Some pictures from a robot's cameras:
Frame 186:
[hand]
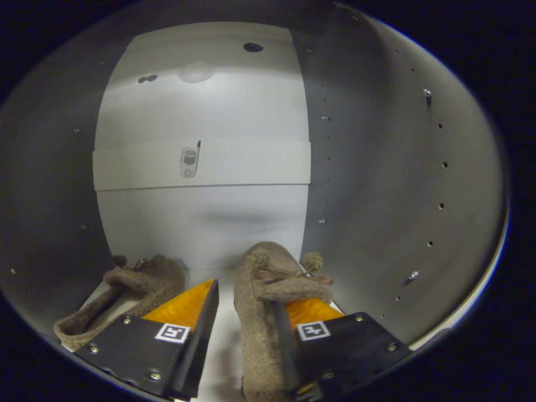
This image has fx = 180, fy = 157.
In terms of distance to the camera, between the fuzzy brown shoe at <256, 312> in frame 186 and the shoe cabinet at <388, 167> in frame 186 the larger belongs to the shoe cabinet.
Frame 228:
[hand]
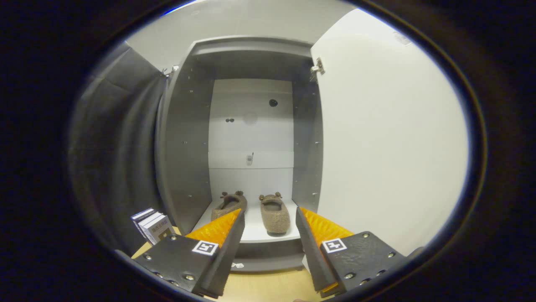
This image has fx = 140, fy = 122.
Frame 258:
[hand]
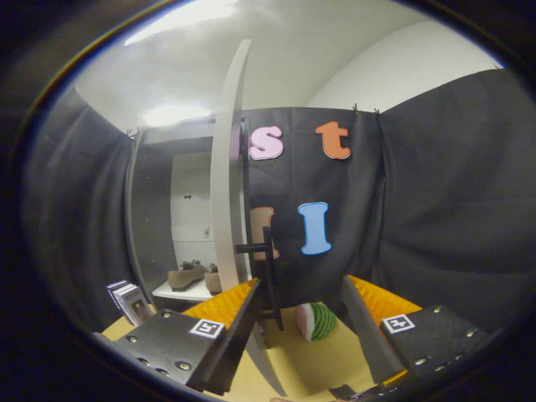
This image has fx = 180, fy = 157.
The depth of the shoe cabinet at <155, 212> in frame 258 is 58.8 cm.
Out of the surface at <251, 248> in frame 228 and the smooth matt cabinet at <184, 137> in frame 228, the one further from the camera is the surface at <251, 248> in frame 228.
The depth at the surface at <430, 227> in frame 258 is 54.2 cm.
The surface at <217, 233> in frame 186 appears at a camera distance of 25.7 cm.
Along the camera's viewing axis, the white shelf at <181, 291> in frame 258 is 46.9 cm out.
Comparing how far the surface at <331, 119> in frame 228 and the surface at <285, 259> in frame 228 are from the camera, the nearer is the surface at <331, 119> in frame 228.
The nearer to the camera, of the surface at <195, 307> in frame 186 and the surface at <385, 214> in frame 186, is the surface at <195, 307> in frame 186.
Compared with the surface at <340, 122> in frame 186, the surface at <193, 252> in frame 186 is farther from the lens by 7.5 cm.
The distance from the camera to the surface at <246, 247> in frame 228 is 42.5 cm.
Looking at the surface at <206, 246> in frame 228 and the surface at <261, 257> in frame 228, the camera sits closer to the surface at <206, 246> in frame 228.
